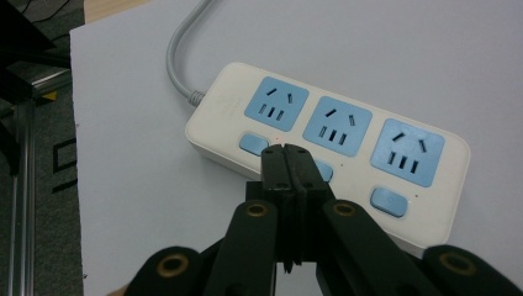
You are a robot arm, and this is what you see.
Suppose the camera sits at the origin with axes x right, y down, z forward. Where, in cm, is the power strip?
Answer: 7.5, 0.8, 15.3
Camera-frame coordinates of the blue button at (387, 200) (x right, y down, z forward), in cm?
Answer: 6.8, 2.8, 14.3
